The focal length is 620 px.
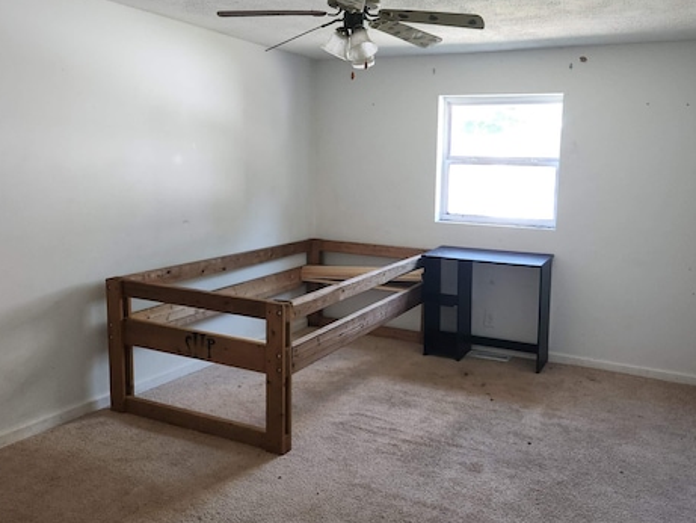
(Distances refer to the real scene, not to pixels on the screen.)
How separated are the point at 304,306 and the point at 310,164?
2.51m

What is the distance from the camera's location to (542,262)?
4302mm

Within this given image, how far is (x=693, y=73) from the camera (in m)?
3.93

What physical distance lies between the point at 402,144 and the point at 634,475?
119 inches

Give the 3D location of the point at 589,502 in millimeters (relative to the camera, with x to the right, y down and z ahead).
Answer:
(1076, 1071, 2727)

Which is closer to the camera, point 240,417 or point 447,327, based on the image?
point 240,417

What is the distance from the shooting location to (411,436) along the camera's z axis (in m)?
3.38

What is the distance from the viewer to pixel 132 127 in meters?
3.74

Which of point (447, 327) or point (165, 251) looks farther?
point (447, 327)

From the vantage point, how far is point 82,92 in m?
3.44

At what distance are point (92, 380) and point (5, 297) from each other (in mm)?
753

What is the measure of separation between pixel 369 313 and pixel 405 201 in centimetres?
145

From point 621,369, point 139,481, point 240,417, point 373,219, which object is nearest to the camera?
point 139,481

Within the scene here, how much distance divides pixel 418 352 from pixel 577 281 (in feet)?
4.30

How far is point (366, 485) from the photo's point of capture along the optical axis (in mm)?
2863

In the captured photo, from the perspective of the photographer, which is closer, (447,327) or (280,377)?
(280,377)

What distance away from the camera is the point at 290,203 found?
5.23 meters

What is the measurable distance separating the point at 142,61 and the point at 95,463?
2.29m

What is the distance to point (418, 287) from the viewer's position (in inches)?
186

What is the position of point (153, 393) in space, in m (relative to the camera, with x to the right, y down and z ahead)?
(-1.21, 0.82, 3.94)

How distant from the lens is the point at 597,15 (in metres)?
3.35

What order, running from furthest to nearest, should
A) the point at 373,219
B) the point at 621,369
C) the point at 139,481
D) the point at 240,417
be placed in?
1. the point at 373,219
2. the point at 621,369
3. the point at 240,417
4. the point at 139,481

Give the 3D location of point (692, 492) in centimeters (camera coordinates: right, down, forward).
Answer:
(159, 106, 280)
